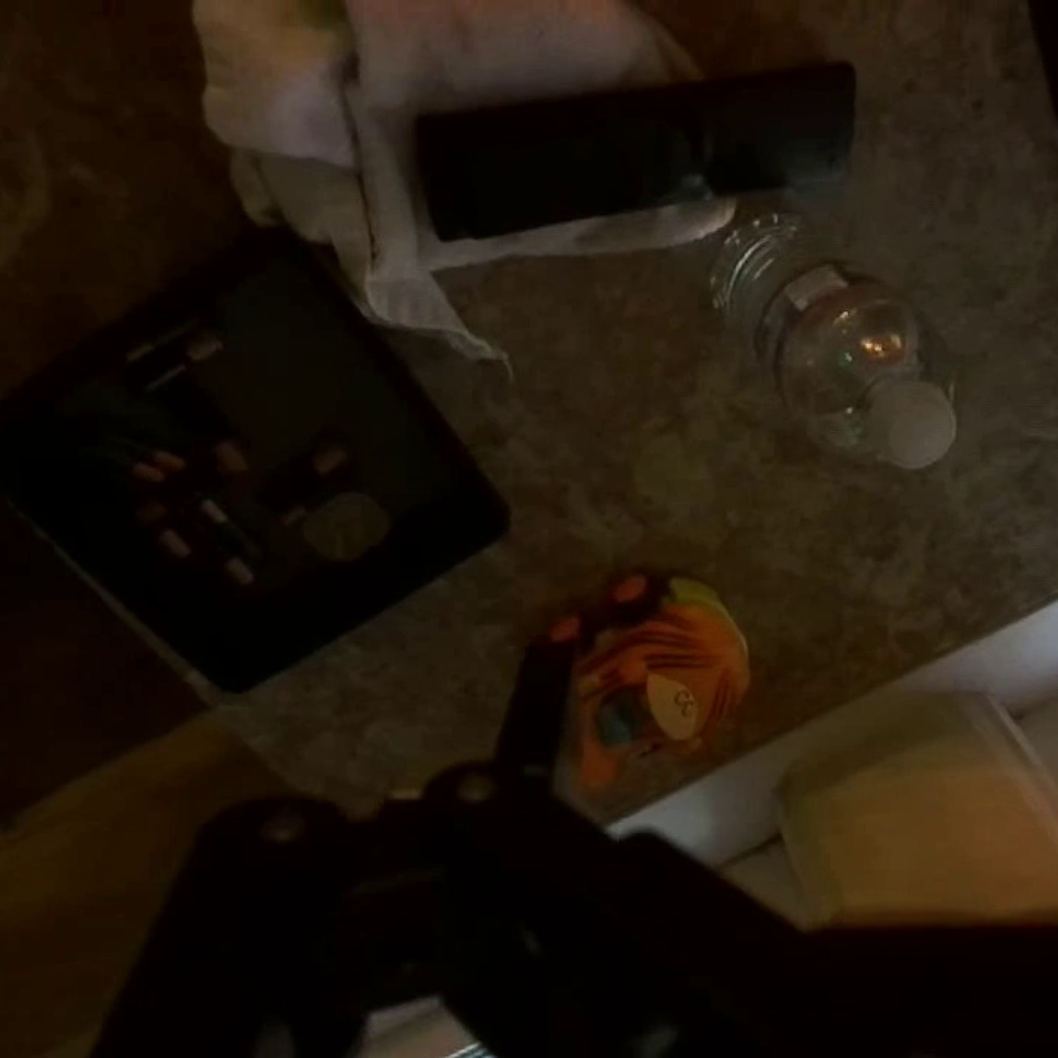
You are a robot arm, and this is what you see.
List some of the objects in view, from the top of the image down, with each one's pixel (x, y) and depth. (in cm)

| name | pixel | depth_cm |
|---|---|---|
| white cloth | [318, 103] | 39.2 |
| clear bottle | [850, 356] | 38.5 |
| orange plush toy | [664, 661] | 56.7 |

